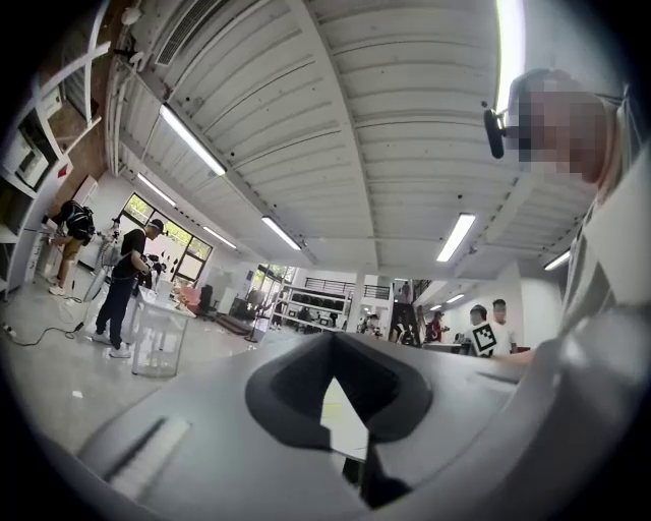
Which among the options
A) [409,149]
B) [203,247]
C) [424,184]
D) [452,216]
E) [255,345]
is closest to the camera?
[409,149]

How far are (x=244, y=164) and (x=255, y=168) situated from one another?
0.640ft

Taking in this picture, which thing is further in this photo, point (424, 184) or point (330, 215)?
point (330, 215)

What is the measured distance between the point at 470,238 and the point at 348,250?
269.0 centimetres

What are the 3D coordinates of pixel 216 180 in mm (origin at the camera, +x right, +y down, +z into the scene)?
(-2146, -1490, 2344)

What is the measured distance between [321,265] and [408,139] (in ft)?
13.11

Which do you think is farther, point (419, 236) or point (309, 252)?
point (309, 252)

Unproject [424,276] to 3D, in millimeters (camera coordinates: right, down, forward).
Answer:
(2512, 465, 3609)

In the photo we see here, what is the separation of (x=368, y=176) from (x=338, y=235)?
164.4cm

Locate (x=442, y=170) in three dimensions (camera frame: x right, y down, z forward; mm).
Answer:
(1342, -1037, 1400)

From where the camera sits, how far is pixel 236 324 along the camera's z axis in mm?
4725

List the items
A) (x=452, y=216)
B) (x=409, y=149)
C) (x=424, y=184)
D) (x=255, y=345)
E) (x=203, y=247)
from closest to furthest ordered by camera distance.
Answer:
(x=409, y=149) < (x=424, y=184) < (x=452, y=216) < (x=255, y=345) < (x=203, y=247)

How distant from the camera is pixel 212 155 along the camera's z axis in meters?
1.43

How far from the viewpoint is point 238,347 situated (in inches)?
122.09

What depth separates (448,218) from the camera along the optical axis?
201.3cm

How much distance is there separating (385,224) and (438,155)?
1.44 meters

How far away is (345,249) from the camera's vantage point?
384.7 cm

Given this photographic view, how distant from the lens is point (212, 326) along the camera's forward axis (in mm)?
3820

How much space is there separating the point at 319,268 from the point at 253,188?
9.930ft

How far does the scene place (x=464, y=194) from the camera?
1.56 m

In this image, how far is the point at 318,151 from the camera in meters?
1.64

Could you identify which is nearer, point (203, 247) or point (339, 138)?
point (339, 138)

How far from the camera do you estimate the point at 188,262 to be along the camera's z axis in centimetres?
435.7
